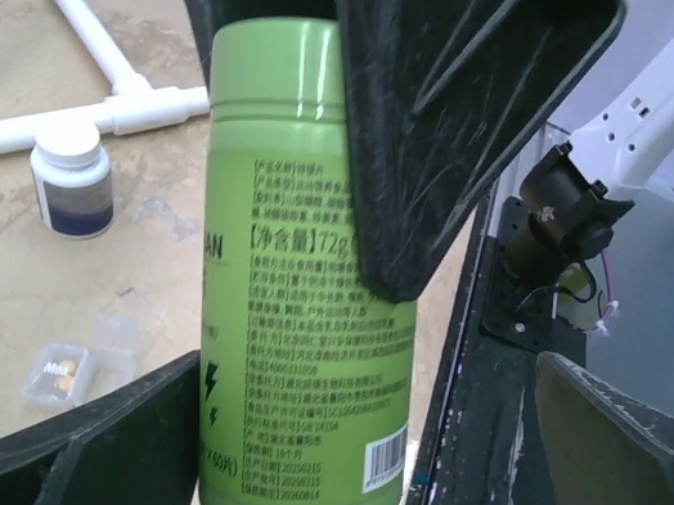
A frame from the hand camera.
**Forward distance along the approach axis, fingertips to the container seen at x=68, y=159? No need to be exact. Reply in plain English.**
About 23 cm, forward only.

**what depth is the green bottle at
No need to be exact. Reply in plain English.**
Somewhere near 11 cm.

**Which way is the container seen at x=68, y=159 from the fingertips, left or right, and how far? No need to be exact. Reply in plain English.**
It comes to 22 cm to the left.

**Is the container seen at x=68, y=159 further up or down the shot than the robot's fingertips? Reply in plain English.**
In the shot, the container seen at x=68, y=159 appears further up.

